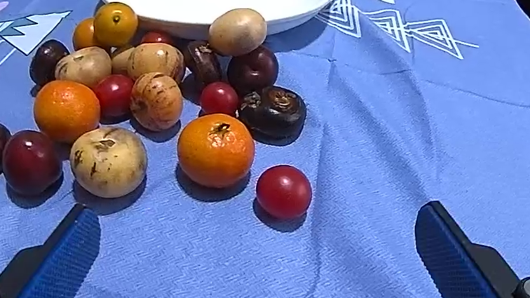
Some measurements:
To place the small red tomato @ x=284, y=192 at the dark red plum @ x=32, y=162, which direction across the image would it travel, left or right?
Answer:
Left
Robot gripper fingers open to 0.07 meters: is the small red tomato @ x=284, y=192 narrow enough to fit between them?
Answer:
Yep
